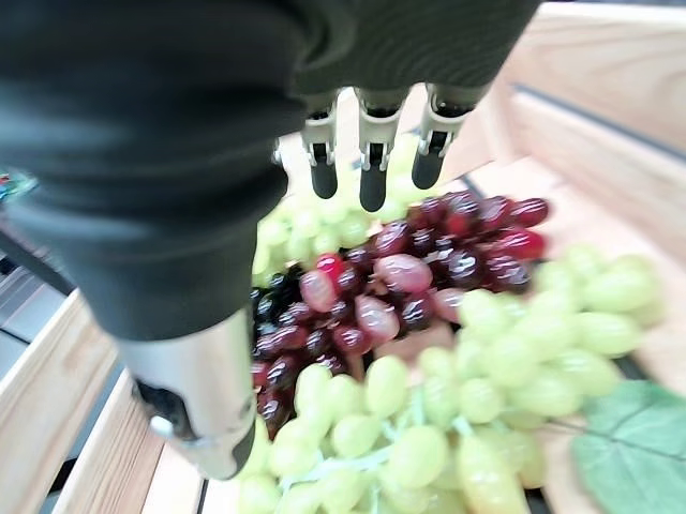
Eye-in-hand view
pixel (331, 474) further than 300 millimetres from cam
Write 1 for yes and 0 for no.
0
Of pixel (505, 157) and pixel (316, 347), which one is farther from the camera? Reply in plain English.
Pixel (505, 157), I'd say.
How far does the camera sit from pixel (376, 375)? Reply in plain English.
That's 202 millimetres.
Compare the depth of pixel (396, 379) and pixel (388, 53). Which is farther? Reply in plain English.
The more distant is pixel (396, 379).
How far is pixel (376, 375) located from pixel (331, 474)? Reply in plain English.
Somewhere around 58 millimetres.
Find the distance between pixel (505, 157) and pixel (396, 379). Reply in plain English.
Around 287 millimetres, point to point.
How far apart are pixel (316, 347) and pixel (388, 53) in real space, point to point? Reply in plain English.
My estimate is 216 millimetres.
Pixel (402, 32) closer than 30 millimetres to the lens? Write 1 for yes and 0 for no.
0
